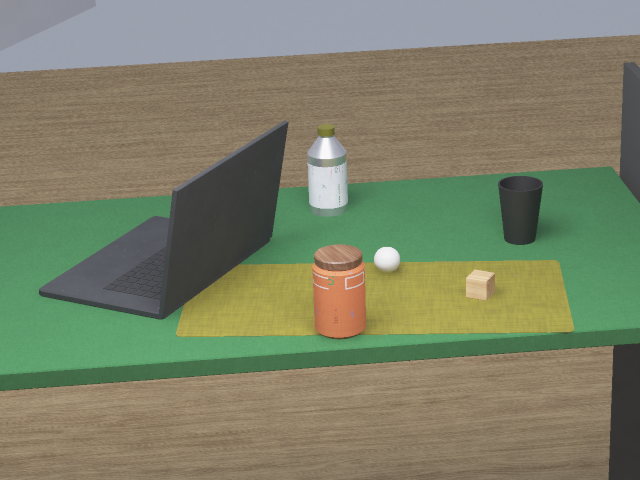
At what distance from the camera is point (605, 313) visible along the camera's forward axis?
2.569 metres

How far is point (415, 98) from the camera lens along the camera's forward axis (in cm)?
655.6

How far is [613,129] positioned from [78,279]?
3735 mm

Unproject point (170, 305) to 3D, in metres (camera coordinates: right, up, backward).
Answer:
(-0.232, -0.101, -2.606)

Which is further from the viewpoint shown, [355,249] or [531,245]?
[531,245]

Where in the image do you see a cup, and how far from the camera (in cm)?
(520, 208), 279.7 cm

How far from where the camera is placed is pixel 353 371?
4399mm

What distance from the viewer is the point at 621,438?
331.5cm

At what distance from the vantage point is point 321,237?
9.485 feet

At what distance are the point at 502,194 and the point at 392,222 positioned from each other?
0.754 ft

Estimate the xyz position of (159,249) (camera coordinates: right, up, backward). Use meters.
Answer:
(-0.270, -0.016, -2.834)

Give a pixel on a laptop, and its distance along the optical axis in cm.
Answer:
[197,238], 261.4 cm

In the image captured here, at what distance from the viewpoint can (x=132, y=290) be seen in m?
2.677

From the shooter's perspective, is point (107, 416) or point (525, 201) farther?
point (107, 416)

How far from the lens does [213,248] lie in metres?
2.680

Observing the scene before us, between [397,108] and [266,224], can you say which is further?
[397,108]

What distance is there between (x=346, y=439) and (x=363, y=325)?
5.191ft

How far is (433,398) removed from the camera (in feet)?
13.927

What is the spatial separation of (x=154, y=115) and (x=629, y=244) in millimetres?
3859
